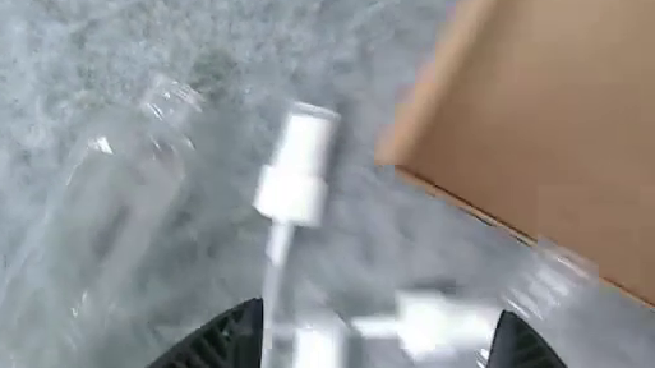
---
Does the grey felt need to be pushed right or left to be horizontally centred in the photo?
right

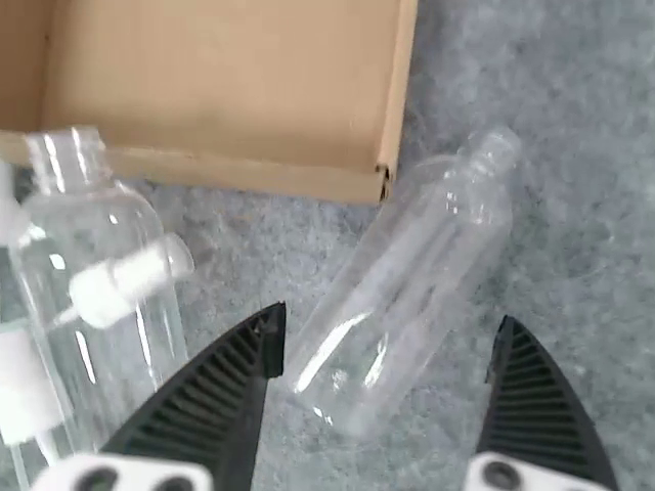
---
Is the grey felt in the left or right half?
right

